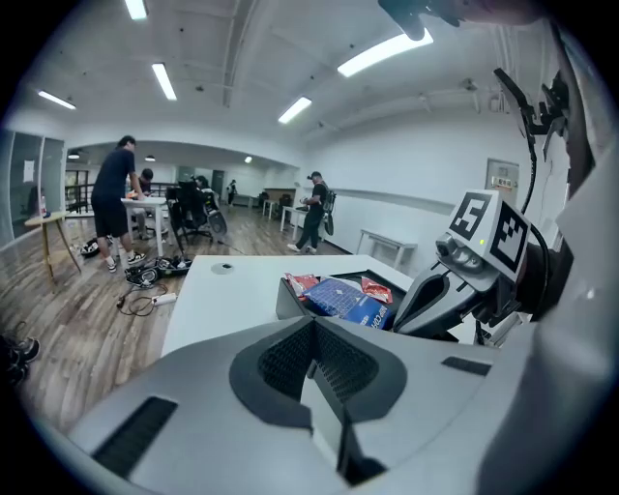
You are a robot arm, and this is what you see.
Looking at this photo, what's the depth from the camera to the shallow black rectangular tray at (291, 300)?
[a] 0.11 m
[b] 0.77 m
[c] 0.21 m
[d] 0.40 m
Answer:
c
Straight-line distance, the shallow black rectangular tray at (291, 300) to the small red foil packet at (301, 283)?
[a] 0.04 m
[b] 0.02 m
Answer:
a
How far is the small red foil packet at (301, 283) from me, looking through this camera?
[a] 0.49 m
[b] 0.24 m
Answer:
b
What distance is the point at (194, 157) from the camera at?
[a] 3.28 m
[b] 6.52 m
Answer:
a
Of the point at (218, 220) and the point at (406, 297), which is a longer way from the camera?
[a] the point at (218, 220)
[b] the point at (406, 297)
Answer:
a
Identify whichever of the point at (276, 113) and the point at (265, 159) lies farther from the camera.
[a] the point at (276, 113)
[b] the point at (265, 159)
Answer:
b
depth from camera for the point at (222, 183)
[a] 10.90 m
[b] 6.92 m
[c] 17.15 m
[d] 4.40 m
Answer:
d
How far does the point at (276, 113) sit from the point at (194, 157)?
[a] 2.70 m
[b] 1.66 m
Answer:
a
